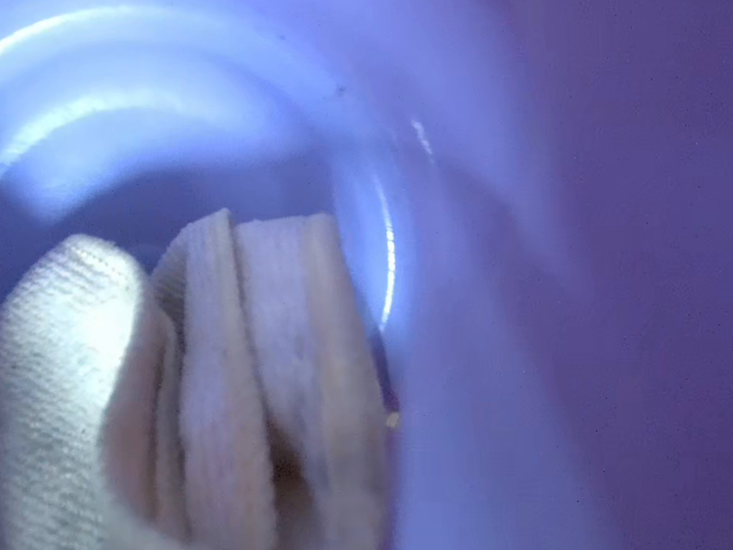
Operator: What's the distance from my viewpoint to pixel (40, 370)? No need to be exact. Say it as you would aloud.
Robot: ten centimetres
Operator: how far away is the cloth seen at (52, 401) from the camera in this shot
No need to be exact. Say it as you would aloud.
Robot: ten centimetres
Operator: distance camera pixel (27, 15)
No need to be exact. Say it as you would aloud.
Robot: eight centimetres
Operator: Pixel (14, 431) is how far from the camera? No need to be exact. Say it as you would aloud.
Robot: ten centimetres
Operator: How far into the scene is pixel (98, 318), counting from the camera? No need to be exact. Say it as you would aloud.
Robot: ten centimetres
Operator: Looking at this photo, what's the depth of pixel (16, 488)? No need to be exact. Say it as you would aloud.
Robot: ten centimetres
Operator: Camera distance of pixel (49, 509)? No need to be exact. Say it as you would aloud.
Robot: ten centimetres
Operator: Now find how far pixel (98, 318) is from pixel (36, 495). No need to be exact. Say it as you would aloud.
Robot: three centimetres
